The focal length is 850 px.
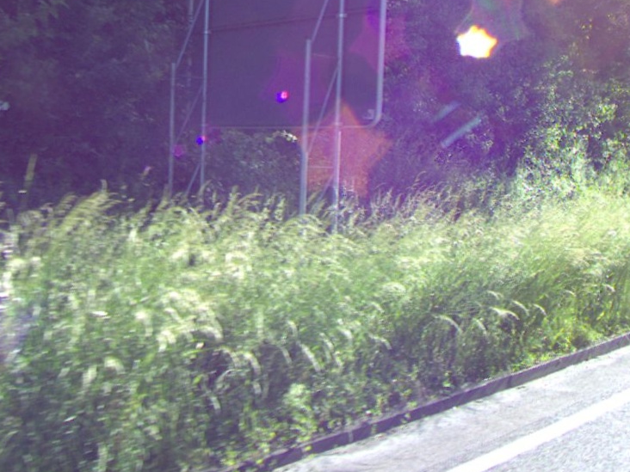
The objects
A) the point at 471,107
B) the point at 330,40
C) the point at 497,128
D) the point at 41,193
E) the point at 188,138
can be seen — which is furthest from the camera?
the point at 497,128

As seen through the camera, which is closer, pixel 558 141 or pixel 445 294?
pixel 445 294

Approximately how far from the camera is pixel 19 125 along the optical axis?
8912 millimetres

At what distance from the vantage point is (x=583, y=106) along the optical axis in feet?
75.0

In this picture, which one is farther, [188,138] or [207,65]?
[188,138]

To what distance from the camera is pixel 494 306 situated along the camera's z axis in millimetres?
7573

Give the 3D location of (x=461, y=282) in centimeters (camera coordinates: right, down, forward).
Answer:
(109, 34, 720)

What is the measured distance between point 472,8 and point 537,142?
2.93 m

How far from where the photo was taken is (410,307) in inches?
281

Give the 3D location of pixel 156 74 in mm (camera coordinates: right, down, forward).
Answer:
(-1635, -1615, 8727)

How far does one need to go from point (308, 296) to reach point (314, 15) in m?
3.50

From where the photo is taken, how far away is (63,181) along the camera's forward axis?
792cm

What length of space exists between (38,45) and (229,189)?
3.36 m

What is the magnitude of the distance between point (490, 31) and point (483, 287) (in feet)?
40.1

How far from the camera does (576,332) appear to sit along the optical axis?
8.50m

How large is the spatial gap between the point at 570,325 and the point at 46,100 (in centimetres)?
513

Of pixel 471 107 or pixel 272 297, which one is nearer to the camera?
pixel 272 297

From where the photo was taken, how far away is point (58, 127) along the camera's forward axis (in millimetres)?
8240

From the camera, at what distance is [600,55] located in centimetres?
2762

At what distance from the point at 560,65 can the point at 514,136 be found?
4.03 meters

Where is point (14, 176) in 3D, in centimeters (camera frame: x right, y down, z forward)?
(-288, -53, 787)

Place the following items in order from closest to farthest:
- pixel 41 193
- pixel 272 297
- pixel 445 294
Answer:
pixel 272 297 → pixel 445 294 → pixel 41 193

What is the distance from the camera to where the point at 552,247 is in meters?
8.47
